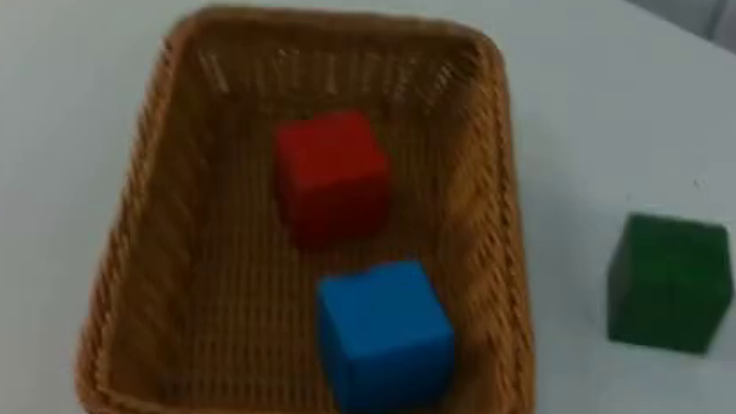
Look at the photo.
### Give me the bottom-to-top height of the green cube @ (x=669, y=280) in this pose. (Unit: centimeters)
5.1

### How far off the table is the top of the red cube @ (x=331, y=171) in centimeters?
6.2

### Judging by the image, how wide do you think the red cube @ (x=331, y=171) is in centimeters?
5.9

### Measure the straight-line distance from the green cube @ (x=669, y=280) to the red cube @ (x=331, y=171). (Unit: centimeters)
17.2

